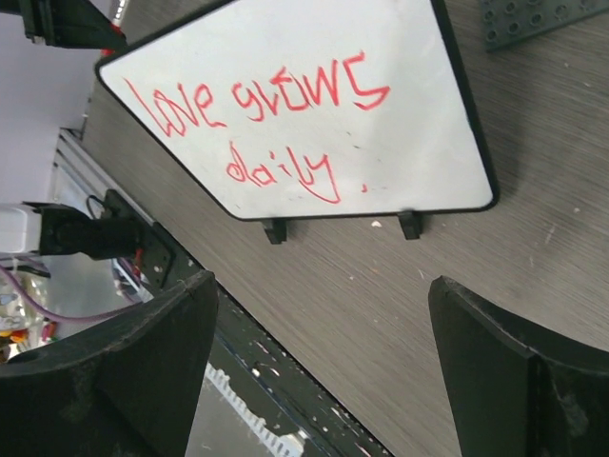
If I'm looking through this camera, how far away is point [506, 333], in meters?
0.089
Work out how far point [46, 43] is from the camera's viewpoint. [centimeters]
49.2
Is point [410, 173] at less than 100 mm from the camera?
no
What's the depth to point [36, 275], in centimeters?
89.4
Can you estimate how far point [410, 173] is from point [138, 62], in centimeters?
23.0
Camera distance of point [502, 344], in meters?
0.085
